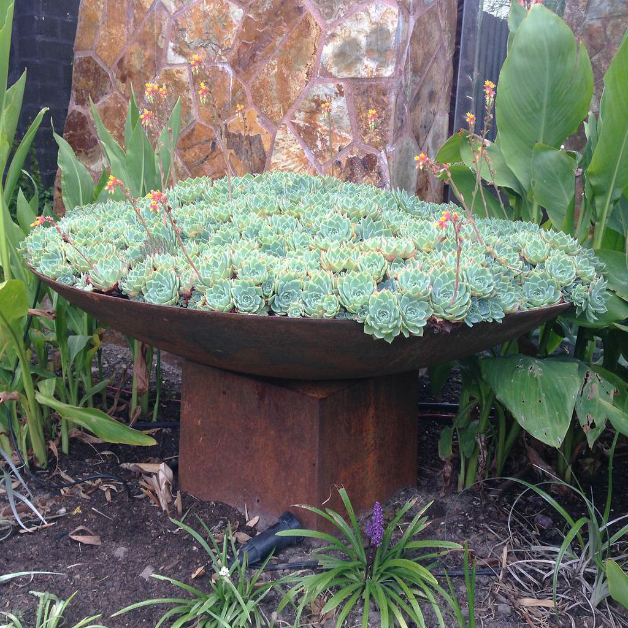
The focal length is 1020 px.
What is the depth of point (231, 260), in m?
1.768
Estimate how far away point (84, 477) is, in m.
2.261
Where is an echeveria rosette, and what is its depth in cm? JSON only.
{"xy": [384, 316], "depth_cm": 162.8}
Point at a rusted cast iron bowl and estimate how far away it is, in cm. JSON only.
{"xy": [291, 340], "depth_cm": 169.0}
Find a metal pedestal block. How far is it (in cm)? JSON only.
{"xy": [295, 440], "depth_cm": 200.3}
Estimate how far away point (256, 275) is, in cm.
169.9
